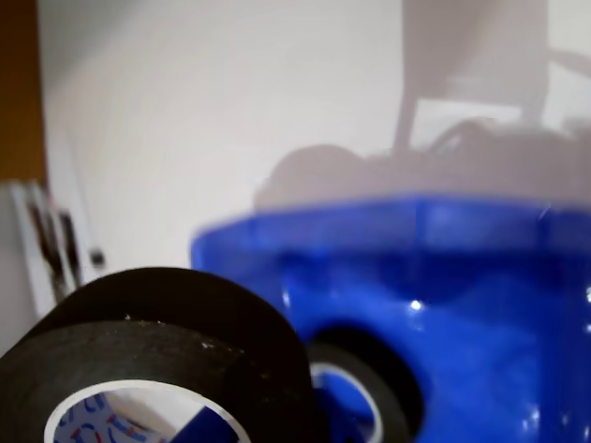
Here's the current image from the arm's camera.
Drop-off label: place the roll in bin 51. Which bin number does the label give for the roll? The label gives bin 51.
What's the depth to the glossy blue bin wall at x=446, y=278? 135 mm
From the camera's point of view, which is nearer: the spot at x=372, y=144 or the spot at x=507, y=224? the spot at x=507, y=224
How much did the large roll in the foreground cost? Can't tell from the photo.
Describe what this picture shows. A large black roll of tape is close to the camera, with another dark roll behind it by a blue bin and shadows falling on a pale surface.
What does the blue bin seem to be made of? It seems to be made of shiny plastic.
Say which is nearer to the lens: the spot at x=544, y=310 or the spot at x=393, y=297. the spot at x=544, y=310
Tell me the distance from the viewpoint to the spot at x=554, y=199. 105 mm
